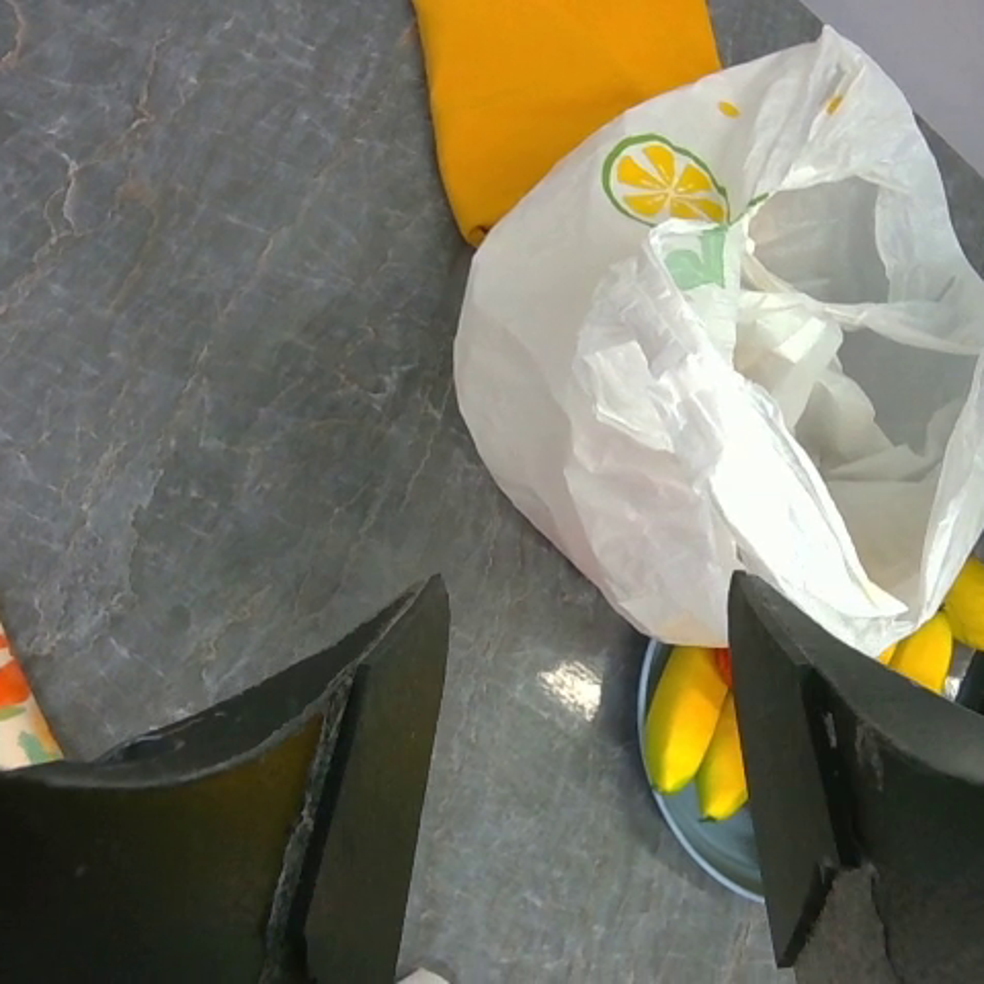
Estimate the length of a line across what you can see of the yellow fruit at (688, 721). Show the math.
Physical size ≈ 3.3 cm
Edges: (651, 708), (715, 731)
Size in the image = √((715 − 651)² + (731 − 708)²) = 68 px
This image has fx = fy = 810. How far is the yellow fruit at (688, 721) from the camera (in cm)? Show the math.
Distance = focal length × physical size / size in the image = 810 × 3.3 / 68 = 39.3 cm
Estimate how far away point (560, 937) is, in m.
0.404
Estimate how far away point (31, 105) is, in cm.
40.6
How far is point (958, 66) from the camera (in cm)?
62.9
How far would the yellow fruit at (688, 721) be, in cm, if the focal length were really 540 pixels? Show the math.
Distance = focal length × physical size / size in the image = 540 × 3.3 / 68 = 26.2 cm
